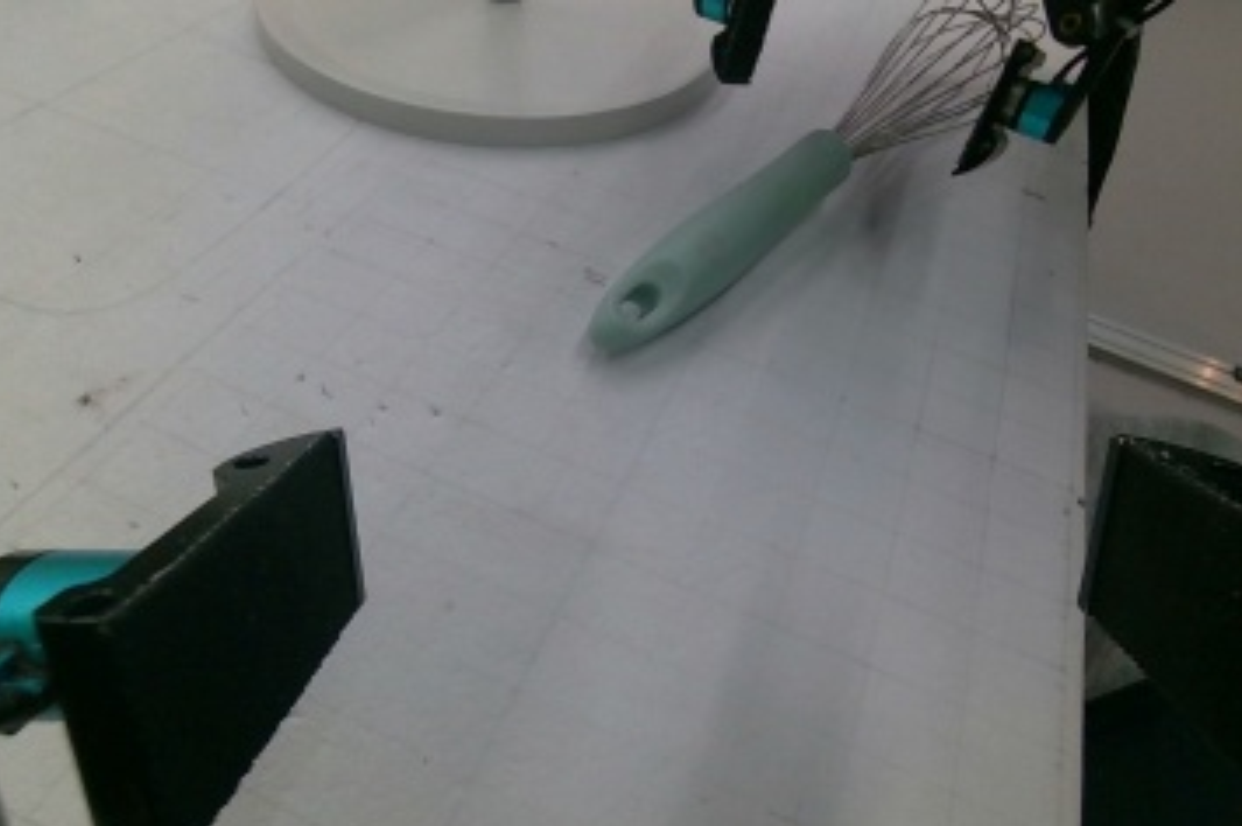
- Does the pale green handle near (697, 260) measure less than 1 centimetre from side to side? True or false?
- False
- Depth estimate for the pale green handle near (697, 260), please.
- 23.0 centimetres
